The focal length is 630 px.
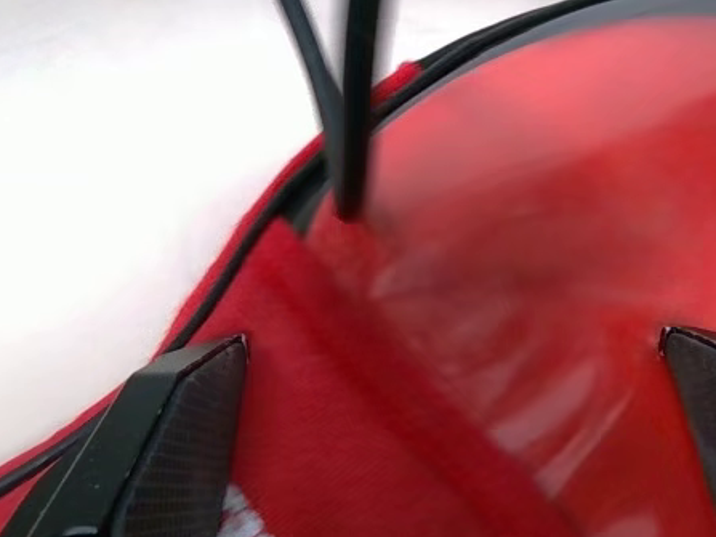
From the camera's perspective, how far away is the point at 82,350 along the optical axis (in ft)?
0.396

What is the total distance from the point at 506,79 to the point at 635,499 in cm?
8.5

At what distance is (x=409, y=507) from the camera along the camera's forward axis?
0.089 m

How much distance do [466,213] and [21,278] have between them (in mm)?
92

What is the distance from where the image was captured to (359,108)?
10.2cm

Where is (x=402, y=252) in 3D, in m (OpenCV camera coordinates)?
(0.008, -0.003, 0.111)

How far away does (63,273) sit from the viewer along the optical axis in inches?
5.22

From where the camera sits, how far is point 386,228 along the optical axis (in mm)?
113

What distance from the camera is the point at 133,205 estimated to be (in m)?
0.142

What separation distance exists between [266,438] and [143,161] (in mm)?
82

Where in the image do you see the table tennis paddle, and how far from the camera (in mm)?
[654,236], 111 mm

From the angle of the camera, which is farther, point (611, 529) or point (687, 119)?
point (687, 119)

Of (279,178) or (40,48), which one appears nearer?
(279,178)

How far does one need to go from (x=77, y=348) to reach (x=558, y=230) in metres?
0.092

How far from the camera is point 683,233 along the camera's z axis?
112mm

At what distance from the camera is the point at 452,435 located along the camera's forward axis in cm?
9.5

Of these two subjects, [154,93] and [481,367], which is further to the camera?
[154,93]

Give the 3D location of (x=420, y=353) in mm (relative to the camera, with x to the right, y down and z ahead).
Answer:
(10, 14, 102)
